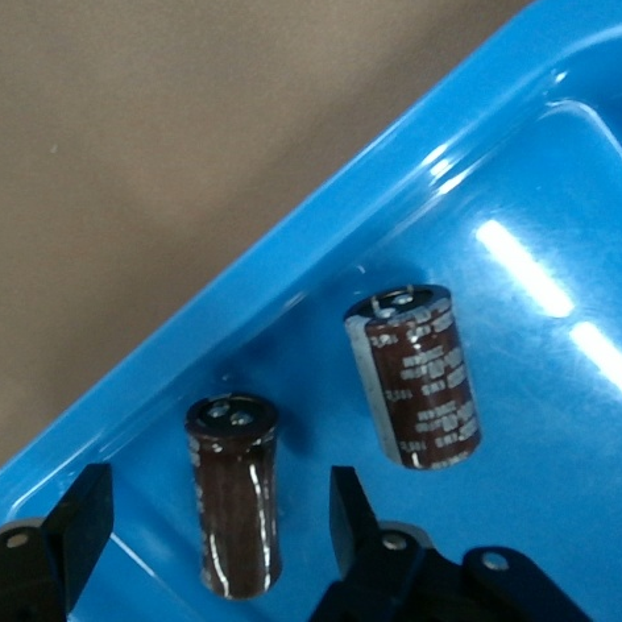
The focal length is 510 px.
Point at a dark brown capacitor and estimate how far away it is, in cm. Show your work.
Location: (231, 427)
Edges: (196, 498), (274, 495)
Size in pixels = √((274 − 196)² + (498 − 495)²) = 78 px
True size ≈ 2.4 cm
Distance = focal length × true size / size in pixels = 510 × 2.4 / 78 = 15.7 cm
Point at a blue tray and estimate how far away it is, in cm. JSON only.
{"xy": [513, 193], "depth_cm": 14.1}
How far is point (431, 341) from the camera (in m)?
0.131
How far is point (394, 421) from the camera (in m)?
0.139
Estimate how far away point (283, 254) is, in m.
0.125
